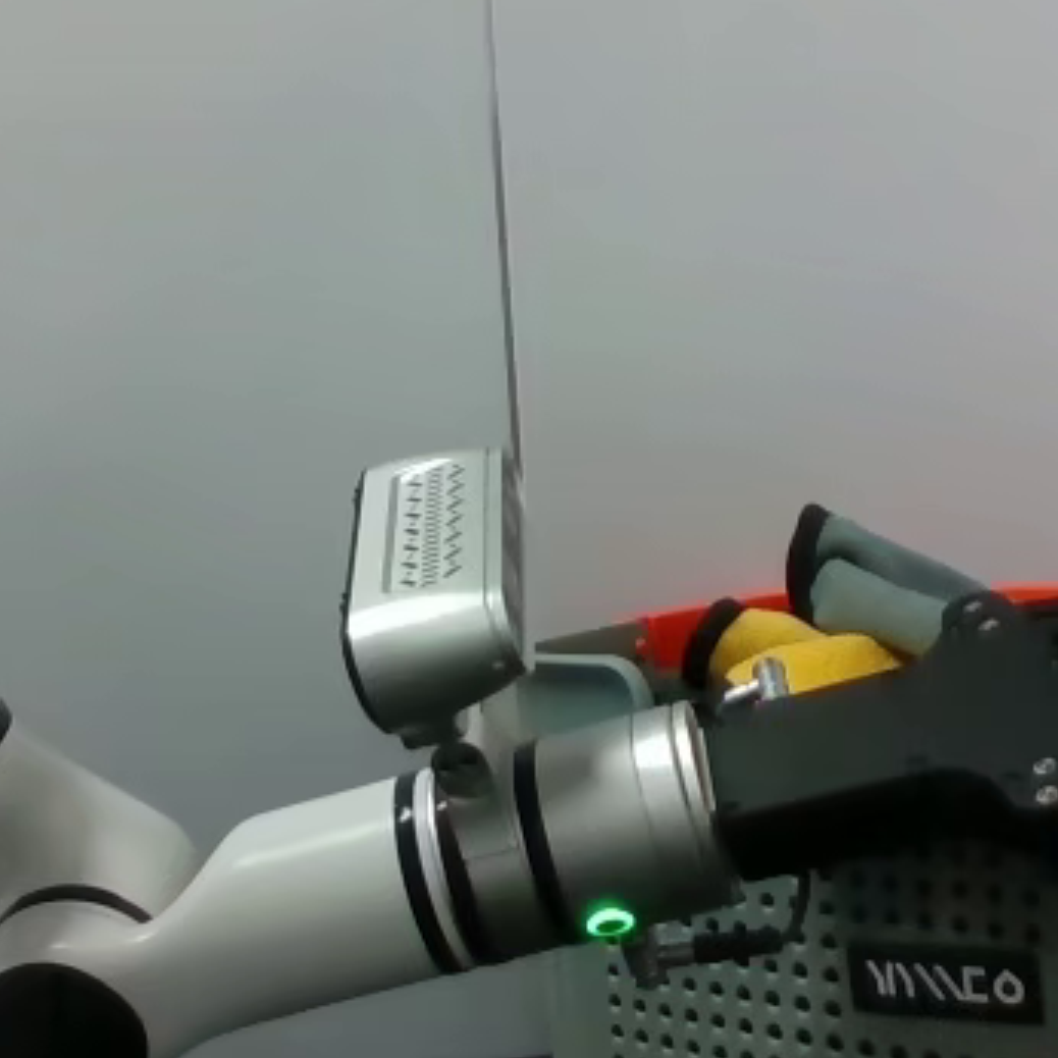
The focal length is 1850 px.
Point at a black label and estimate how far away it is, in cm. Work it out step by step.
Position in the image: (946, 986)
Endpoints: (852, 977), (1041, 988)
Size in pixels = √((1041 - 852)² + (988 - 977)²) = 189 px
Real size ≈ 5.4 cm
Depth = focal length · real size / size in pixels = 1850 · 5.4 / 189 = 52.9 cm
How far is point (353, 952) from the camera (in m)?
0.48
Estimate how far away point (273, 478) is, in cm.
74.7
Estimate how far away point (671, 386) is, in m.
0.77
